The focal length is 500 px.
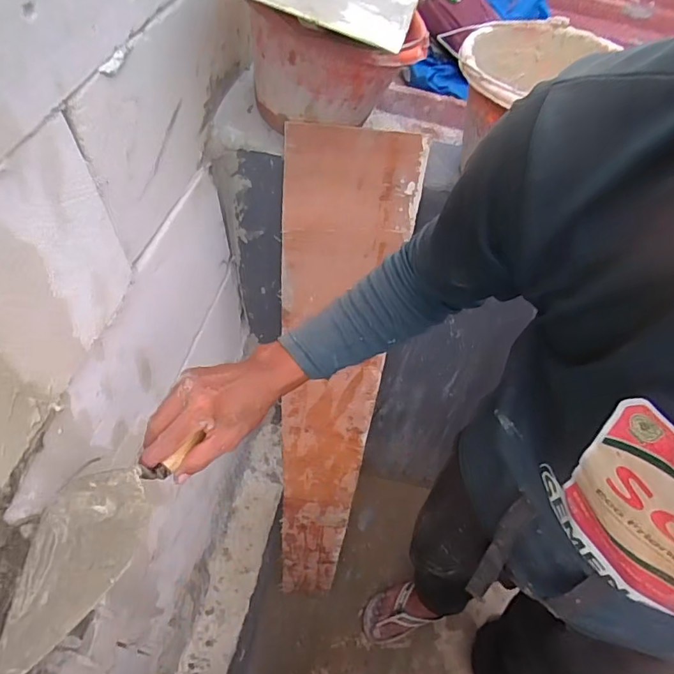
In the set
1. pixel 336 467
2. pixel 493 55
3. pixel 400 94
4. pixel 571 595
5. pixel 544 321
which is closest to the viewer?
pixel 544 321

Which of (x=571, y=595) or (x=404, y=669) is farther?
(x=404, y=669)

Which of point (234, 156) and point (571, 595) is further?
point (234, 156)

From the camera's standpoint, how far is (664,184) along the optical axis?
216 millimetres

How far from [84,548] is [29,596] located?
1.86 inches

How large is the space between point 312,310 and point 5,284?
18.32 inches

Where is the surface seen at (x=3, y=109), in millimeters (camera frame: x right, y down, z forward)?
(-226, -154, 337)

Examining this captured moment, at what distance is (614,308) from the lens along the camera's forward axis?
0.838 ft

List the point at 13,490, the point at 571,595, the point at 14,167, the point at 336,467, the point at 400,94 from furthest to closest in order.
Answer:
the point at 336,467, the point at 400,94, the point at 571,595, the point at 13,490, the point at 14,167

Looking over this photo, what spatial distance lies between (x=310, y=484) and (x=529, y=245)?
81.2 centimetres

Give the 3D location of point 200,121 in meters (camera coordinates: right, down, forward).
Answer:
(-0.191, -0.301, 0.692)

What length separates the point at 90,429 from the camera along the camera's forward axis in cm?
52.2

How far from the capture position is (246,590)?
43.75 inches

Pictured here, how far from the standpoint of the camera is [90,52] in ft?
1.358

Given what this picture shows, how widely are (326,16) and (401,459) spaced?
3.597 feet

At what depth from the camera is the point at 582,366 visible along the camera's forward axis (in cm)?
29.1

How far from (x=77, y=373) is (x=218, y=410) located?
0.488 ft

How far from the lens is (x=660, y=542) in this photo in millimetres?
301

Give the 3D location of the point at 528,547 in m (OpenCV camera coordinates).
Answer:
(0.198, 0.218, 0.513)

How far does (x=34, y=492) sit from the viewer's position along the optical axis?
458mm

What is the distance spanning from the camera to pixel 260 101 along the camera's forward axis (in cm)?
68.3

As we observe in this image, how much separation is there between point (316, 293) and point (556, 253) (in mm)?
525

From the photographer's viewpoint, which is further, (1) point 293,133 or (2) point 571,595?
(1) point 293,133
